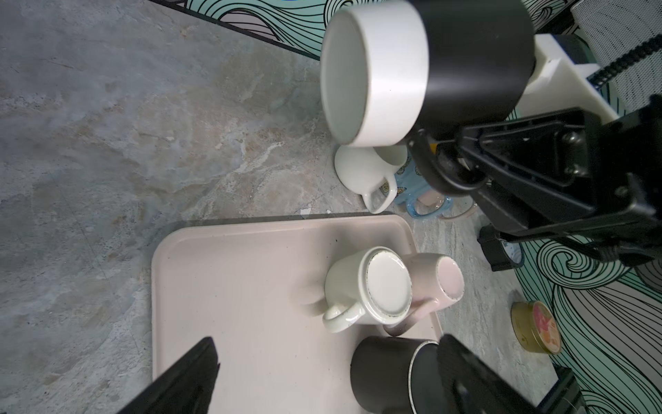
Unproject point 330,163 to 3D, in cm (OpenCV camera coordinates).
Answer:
(0.8, -8.1, 40.2)

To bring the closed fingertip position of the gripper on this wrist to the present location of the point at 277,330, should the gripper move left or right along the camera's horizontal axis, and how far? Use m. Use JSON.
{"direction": "left", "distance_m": 0.056}

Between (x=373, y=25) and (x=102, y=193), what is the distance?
0.932 ft

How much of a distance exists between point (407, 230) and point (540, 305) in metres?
0.366

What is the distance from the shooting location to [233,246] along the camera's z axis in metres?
0.275

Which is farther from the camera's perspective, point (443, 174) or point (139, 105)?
point (139, 105)

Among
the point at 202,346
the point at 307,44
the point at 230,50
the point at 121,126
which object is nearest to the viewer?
the point at 202,346

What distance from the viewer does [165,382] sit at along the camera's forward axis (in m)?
0.070

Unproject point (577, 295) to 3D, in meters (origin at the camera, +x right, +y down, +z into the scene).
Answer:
(0.599, 0.181, 0.554)

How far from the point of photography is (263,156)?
339 mm

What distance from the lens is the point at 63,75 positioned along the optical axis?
0.251m

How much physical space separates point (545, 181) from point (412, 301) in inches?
8.03

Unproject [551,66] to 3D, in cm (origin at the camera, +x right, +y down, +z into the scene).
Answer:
(15.4, -9.4, 15.9)

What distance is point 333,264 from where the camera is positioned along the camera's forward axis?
335mm

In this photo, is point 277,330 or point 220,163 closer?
point 277,330

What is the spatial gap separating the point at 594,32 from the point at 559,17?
12.6 centimetres

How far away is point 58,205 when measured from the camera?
215 mm

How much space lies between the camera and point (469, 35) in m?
0.122

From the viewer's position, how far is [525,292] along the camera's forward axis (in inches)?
24.65

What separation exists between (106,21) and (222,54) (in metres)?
0.134

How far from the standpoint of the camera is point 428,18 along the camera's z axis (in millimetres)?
120

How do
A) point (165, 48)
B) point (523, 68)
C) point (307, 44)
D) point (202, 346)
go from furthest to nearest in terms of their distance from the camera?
1. point (307, 44)
2. point (165, 48)
3. point (523, 68)
4. point (202, 346)

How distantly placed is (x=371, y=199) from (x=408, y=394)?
0.895 ft

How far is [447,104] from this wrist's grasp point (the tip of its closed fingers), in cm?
13.4

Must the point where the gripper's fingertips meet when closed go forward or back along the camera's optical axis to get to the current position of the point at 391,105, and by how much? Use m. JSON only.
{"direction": "forward", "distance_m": 0.028}

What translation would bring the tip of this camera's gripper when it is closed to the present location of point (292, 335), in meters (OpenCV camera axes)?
(-0.039, 0.083, 0.180)
